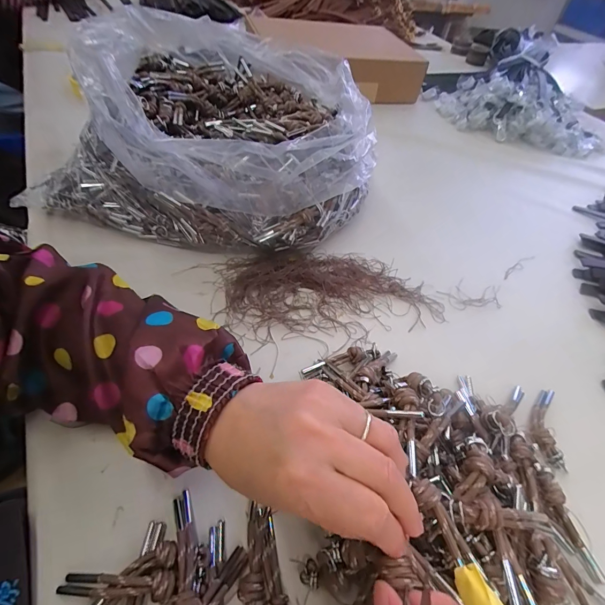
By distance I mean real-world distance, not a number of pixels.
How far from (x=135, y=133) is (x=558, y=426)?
486mm

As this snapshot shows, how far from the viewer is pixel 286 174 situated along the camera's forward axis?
347 millimetres

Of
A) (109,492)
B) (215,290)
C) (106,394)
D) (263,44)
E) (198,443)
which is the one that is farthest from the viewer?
(263,44)

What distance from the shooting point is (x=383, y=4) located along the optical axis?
3.942 feet

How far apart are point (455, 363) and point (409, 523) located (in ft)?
0.719

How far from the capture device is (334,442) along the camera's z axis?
16.9 centimetres

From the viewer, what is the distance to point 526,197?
592mm

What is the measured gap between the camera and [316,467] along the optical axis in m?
0.158

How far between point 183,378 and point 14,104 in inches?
54.51

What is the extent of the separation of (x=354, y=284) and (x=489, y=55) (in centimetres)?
110.5

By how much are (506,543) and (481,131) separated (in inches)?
31.83

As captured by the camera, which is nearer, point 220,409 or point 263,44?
point 220,409

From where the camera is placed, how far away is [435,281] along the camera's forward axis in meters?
0.441

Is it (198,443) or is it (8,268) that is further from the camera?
(8,268)

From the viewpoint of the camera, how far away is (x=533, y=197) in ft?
1.957

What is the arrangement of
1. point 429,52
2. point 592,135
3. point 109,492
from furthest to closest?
point 429,52
point 592,135
point 109,492

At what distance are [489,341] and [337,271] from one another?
19.0 cm

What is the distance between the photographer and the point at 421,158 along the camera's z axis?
0.627 metres

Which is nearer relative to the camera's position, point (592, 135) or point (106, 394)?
point (106, 394)

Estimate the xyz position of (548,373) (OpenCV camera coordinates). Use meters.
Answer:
(0.264, 0.077, 0.373)

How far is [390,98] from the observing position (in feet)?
2.661

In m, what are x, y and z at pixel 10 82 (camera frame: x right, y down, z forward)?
(-0.869, -0.655, 1.061)

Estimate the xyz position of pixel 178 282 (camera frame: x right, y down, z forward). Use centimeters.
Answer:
(-14.0, -2.2, 39.9)
